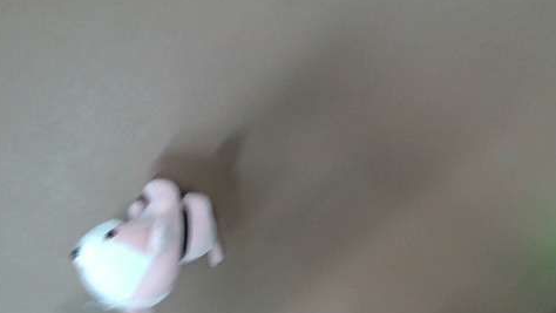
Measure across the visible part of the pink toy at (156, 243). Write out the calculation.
Actual size ≈ 18.4 cm
Edge pixels: (96, 301), (207, 197)
Size in pixels = √((207 − 96)² + (301 − 197)²) = 152 px
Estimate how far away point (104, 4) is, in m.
0.49
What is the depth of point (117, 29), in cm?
51.0
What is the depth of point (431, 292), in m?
0.74
